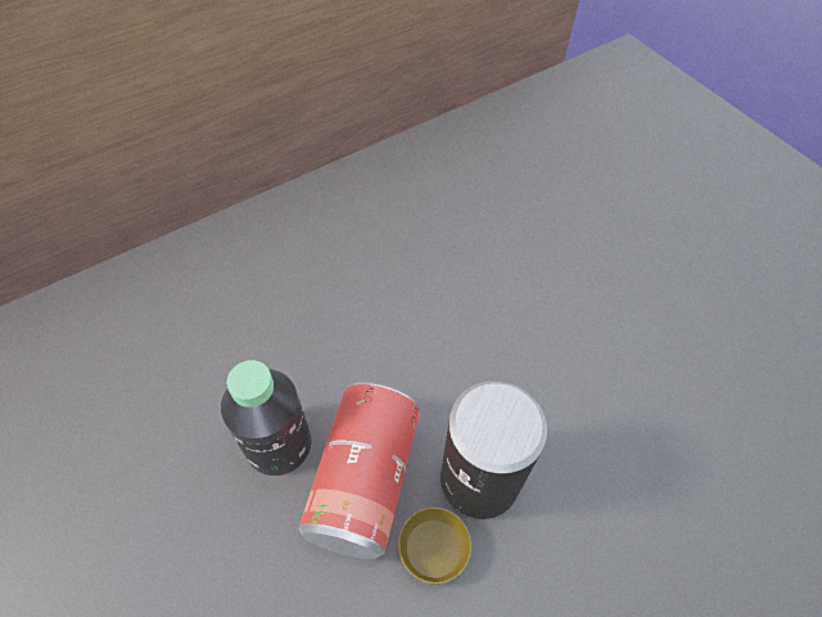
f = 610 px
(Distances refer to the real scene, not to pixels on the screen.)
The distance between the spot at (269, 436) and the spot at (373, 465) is 3 inches.
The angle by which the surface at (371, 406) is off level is 3 degrees.
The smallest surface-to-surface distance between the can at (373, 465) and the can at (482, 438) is 1 inch.
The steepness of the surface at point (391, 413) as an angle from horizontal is 25 degrees.
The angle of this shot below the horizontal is 57 degrees.
